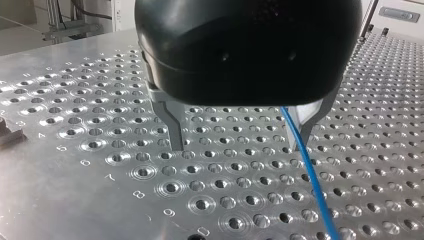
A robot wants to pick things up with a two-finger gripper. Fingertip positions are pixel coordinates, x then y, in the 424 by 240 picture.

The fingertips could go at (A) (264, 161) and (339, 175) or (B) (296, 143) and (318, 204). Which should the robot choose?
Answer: A

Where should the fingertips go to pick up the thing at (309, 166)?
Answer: [[274, 172], [330, 174]]

